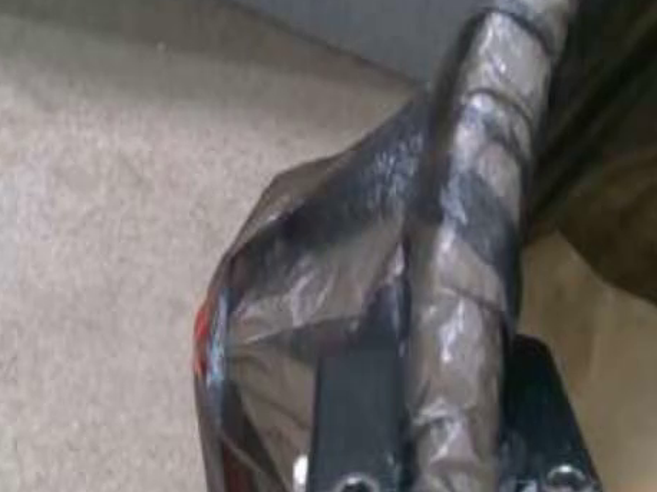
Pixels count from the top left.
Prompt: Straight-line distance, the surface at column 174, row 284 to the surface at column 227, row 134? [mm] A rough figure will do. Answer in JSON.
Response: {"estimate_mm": 123}

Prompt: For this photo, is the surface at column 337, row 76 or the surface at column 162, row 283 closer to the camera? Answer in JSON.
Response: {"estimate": "surface at column 162, row 283"}

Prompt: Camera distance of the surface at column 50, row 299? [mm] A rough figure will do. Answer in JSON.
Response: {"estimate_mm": 538}

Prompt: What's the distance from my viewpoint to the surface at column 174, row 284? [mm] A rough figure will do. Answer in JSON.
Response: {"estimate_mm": 558}

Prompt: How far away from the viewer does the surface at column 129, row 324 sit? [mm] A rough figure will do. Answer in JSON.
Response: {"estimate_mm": 537}

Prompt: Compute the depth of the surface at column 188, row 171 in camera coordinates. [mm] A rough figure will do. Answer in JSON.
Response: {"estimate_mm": 602}

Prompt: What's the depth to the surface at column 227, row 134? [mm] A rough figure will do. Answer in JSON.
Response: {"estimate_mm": 627}

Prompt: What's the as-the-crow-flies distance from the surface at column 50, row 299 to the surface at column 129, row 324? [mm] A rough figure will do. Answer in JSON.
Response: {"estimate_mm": 62}

